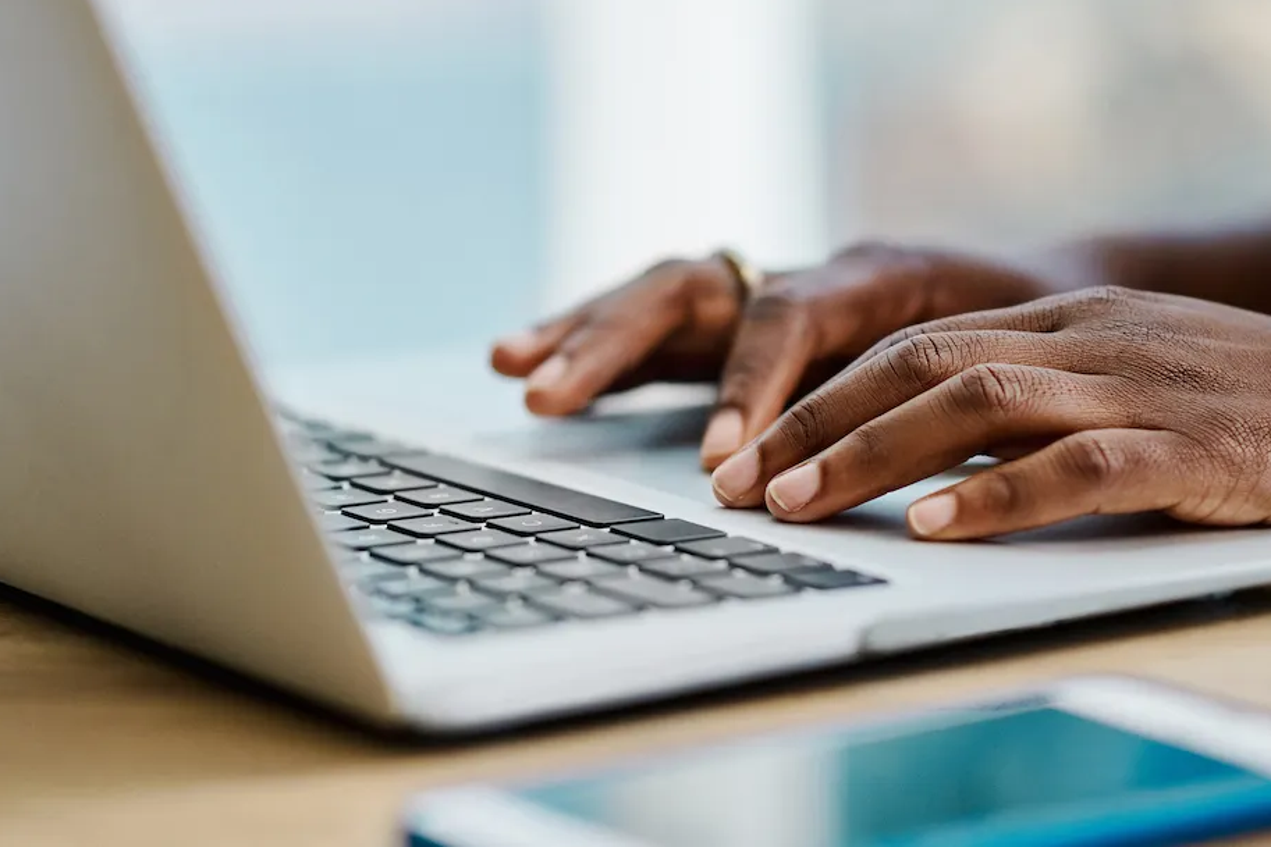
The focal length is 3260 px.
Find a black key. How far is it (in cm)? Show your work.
Location: (524, 491)
Endpoints: (391, 456), (657, 516)
Apparent span = √((657 − 391)² + (516 − 456)²) = 273 px
True span ≈ 5.7 cm
Distance = focal length × true span / apparent span = 3260 × 5.7 / 273 = 68.1 cm
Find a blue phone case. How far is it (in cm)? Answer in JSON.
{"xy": [1132, 822], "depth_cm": 48.1}
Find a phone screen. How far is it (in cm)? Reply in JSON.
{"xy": [900, 783], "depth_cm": 49.6}
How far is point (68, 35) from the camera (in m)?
0.515
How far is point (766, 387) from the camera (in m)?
0.763
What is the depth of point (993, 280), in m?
0.873
